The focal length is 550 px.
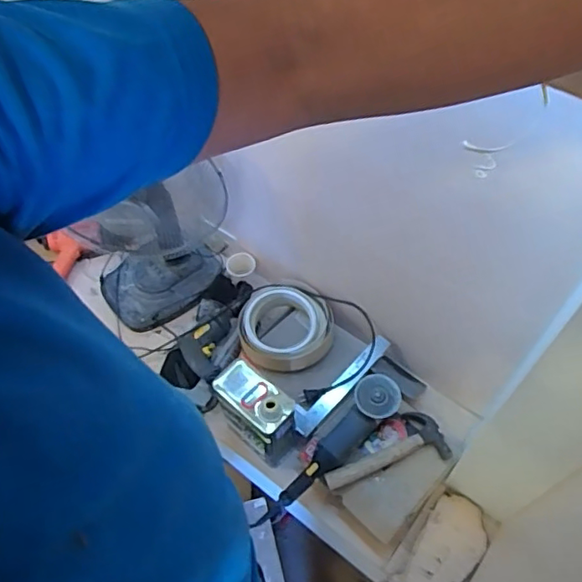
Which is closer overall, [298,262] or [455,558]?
[455,558]

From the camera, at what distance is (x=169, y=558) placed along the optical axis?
31.4cm

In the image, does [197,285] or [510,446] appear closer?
[510,446]

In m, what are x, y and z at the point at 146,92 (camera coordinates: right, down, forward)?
(-0.064, -0.088, 0.245)

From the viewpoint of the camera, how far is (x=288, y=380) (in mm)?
1282

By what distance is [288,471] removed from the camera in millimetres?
1243

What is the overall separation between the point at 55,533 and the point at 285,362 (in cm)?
105.2

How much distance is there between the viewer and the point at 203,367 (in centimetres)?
133.6

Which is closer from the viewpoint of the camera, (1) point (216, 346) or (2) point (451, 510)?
(2) point (451, 510)

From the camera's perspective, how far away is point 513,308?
102.9 cm

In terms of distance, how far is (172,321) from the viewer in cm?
144.7

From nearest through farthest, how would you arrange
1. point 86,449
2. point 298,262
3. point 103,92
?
point 103,92
point 86,449
point 298,262

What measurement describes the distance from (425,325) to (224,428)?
508 millimetres

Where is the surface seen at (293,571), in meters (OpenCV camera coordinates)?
(0.008, 0.942, 1.844)

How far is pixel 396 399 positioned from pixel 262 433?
0.293 metres

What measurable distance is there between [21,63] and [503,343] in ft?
3.376

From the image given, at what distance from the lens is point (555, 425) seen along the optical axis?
108.8 centimetres

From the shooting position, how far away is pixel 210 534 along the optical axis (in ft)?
1.271

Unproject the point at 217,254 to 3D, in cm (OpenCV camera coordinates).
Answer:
(-20.1, -9.8, 150.6)

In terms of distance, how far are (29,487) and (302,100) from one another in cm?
22.6

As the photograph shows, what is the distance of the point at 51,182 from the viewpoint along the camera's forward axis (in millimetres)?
240

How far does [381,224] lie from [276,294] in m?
0.364

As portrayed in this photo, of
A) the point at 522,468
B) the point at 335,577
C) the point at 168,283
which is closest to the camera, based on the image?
the point at 522,468
